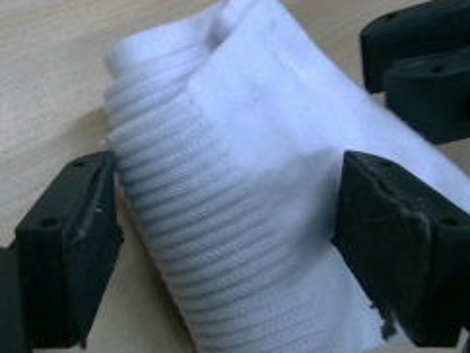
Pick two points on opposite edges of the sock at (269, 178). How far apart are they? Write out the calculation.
Actual size ≈ 6.6 cm
Edge pixels: (158, 269), (369, 97)
Apparent size = √((369 - 158)² + (269 - 97)²) = 272 px
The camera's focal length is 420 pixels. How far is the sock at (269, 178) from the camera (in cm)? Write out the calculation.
Distance from the camera = focal length · actual size / apparent size = 420 · 6.6 / 272 = 10.2 cm
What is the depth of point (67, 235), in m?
0.06
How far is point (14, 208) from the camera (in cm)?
10.6
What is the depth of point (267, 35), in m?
0.10
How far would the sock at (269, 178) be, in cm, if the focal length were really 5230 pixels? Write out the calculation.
Distance from the camera = focal length · actual size / apparent size = 5230 · 6.6 / 272 = 126.9 cm
